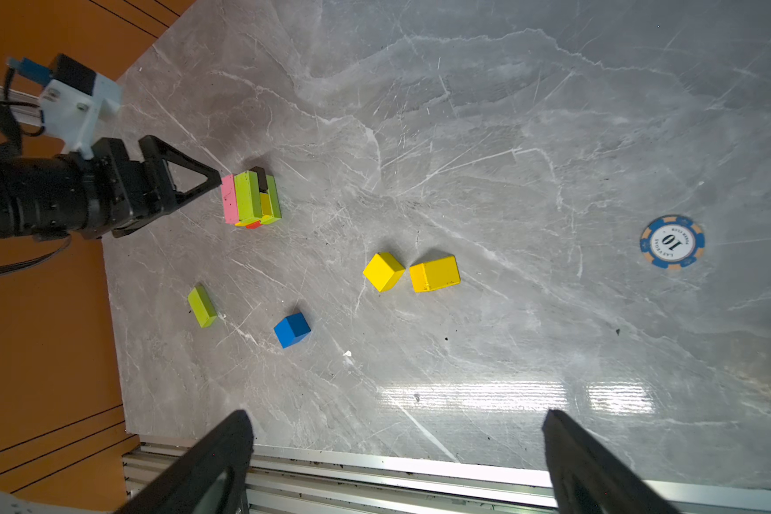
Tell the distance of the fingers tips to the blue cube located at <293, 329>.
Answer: About 329 mm from the blue cube located at <293, 329>.
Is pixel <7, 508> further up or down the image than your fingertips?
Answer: Pixel <7, 508> is further down in the image.
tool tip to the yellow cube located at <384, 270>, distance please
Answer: About 235 mm from the yellow cube located at <384, 270>.
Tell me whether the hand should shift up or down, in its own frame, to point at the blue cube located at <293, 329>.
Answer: For pointing at the blue cube located at <293, 329>, the required vertical shift in the tool frame is down.
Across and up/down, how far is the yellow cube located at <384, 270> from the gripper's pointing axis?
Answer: To line the gripper up with the yellow cube located at <384, 270> in its own frame, it should move 11 mm left and 72 mm down.
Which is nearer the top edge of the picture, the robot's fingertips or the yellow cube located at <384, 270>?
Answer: The yellow cube located at <384, 270> is closer to the top edge than the robot's fingertips.
